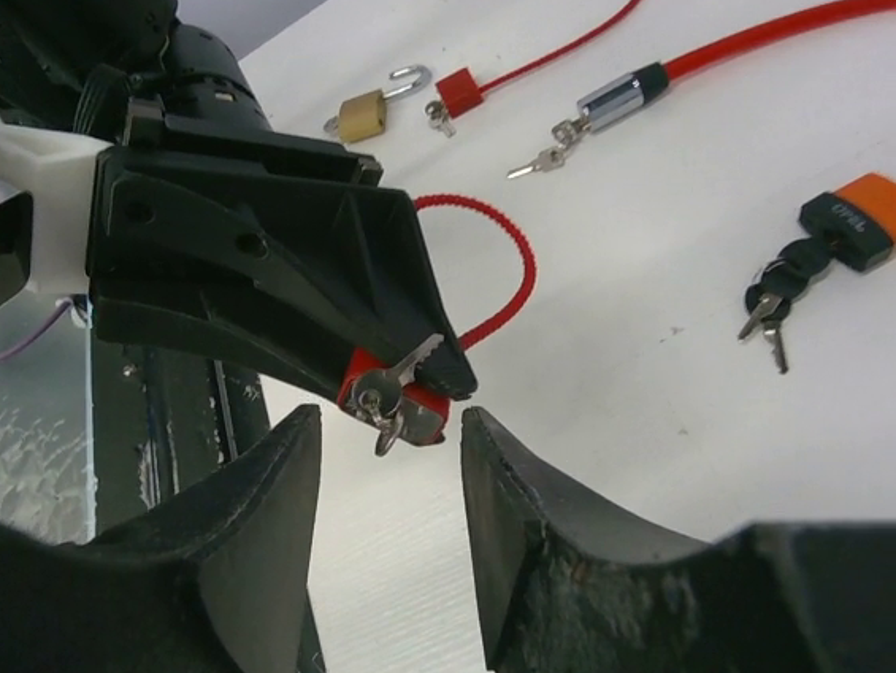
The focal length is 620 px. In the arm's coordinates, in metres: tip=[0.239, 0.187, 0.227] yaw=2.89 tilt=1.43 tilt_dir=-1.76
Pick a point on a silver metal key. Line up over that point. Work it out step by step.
Silver metal key: at (771, 302)
Where the gripper would land: (570, 578)
Error right in the picture ≈ 0.129 m
Error up in the picture ≈ 0.128 m
Picture right, in the arm's axes = (cos(yaw), sin(yaw)) = (cos(2.89), sin(2.89)) = (-0.969, 0.249)
Picture up, in the arm's axes = (-sin(yaw), cos(yaw)) = (-0.249, -0.969)
Move = error right × picture right + error up × picture up = 0.129 × (-0.969, 0.249) + 0.128 × (-0.249, -0.969) = (-0.157, -0.092) m
New position = tip + move = (0.239, 0.187) + (-0.157, -0.092) = (0.082, 0.095) m
Length of the move = √((-0.157)² + (-0.092)²) = 0.182 m
Lined up before the move (within 0.02 m)? 0.182 ≥ 0.02, so no
